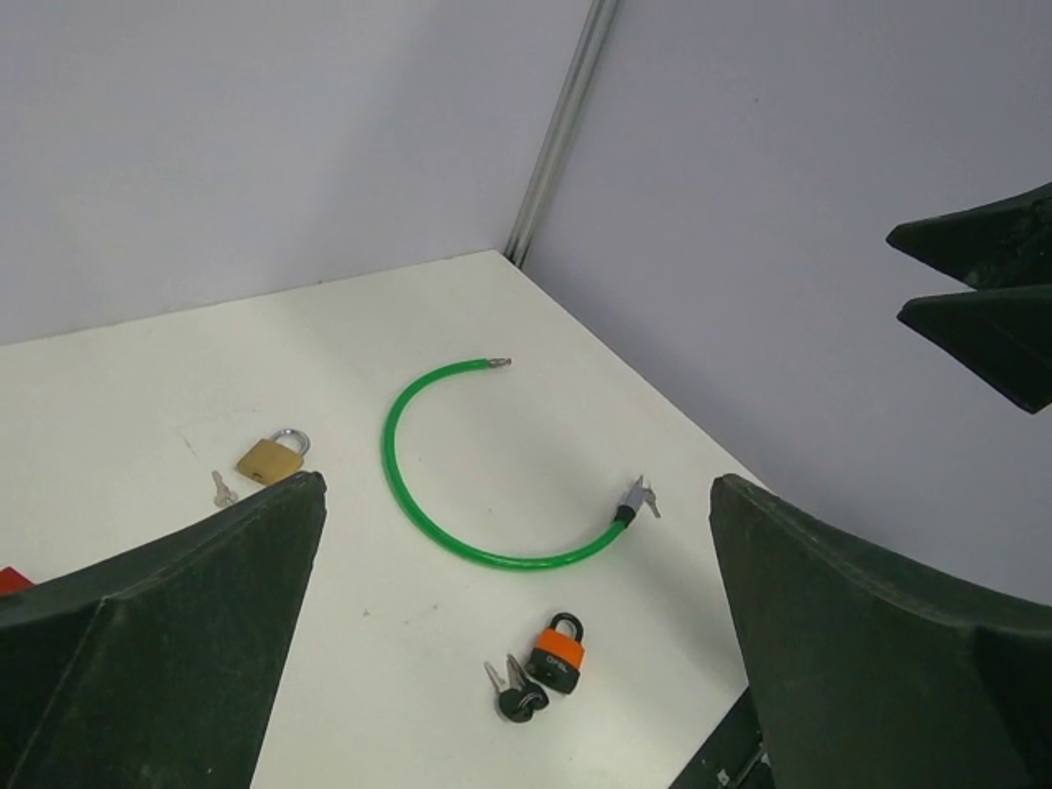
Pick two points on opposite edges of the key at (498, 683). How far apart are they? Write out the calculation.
Real size ≈ 5.8 cm
Endpoints: (486, 662), (523, 723)
Apparent size = sqrt((523 - 486)^2 + (723 - 662)^2) = 71 px
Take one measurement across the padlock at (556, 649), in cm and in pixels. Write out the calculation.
Real size ≈ 4.3 cm
Endpoints: (536, 641), (582, 660)
Apparent size = sqrt((582 - 536)^2 + (660 - 641)^2) = 50 px
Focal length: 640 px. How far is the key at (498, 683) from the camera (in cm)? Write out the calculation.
Distance = focal length * real size / apparent size = 640 * 5.8 / 71 = 52.3 cm
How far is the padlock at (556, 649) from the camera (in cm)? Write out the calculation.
Distance = focal length * real size / apparent size = 640 * 4.3 / 50 = 55.0 cm
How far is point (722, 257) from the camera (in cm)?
85.4
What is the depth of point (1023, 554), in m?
0.718
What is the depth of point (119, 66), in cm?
52.7
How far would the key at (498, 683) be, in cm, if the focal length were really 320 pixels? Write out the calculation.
Distance = focal length * real size / apparent size = 320 * 5.8 / 71 = 26.1 cm
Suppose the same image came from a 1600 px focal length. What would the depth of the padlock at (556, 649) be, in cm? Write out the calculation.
Distance = focal length * real size / apparent size = 1600 * 4.3 / 50 = 137.6 cm
